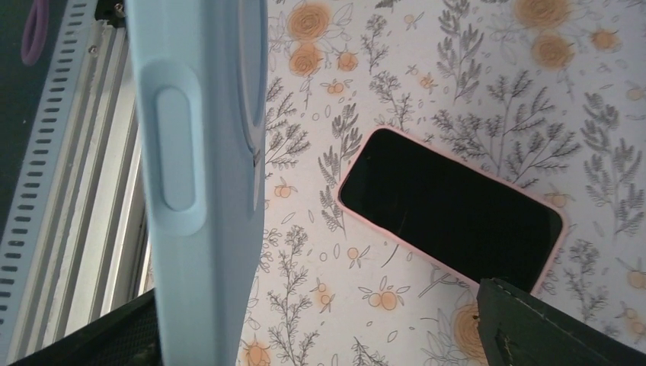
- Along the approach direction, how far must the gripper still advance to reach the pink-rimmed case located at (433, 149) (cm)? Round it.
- Approximately 17 cm
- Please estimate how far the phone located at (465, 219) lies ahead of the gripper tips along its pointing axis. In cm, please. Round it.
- Approximately 13 cm
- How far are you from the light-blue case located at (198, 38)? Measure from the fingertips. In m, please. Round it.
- Approximately 0.08 m
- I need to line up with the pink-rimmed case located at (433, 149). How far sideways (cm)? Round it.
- Right: 8 cm
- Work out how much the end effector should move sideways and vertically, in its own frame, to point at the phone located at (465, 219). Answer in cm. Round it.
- Right: 9 cm, down: 5 cm
